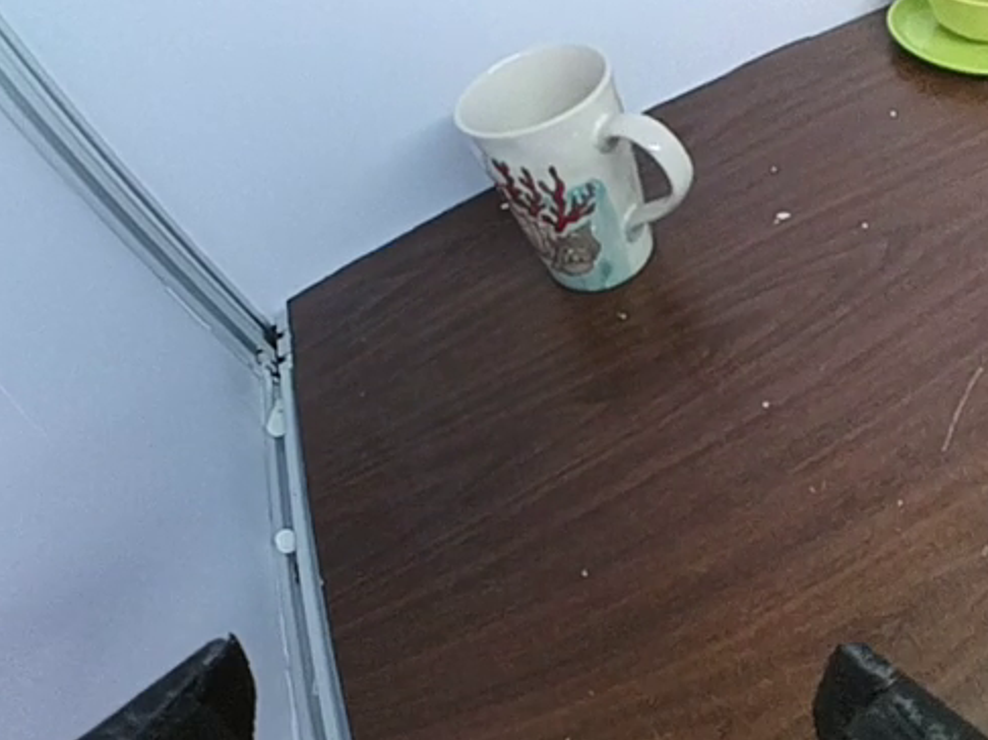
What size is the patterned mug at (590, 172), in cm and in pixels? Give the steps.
Physical size ≈ 15.4 cm
Endpoints: (510, 58), (650, 257)
Size in the image = √((650 - 510)² + (257 - 58)²) = 243 px
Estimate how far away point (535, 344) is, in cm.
43.3
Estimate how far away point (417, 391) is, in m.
0.445
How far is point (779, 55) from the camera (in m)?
0.531
